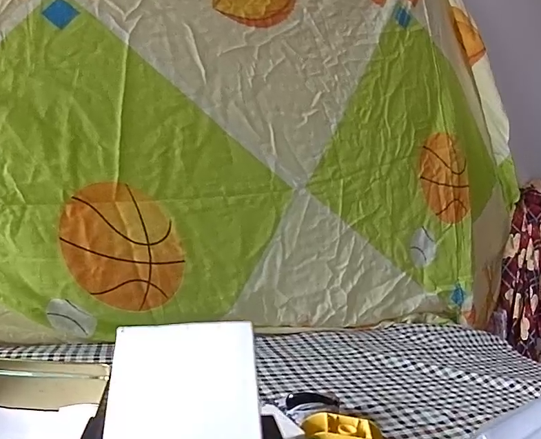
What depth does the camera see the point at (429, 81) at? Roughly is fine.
71cm

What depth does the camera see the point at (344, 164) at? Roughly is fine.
62cm

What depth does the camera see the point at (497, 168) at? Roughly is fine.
82cm

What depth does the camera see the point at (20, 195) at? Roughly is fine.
43cm

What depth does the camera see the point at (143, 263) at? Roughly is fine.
49cm

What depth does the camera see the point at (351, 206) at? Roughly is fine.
62cm

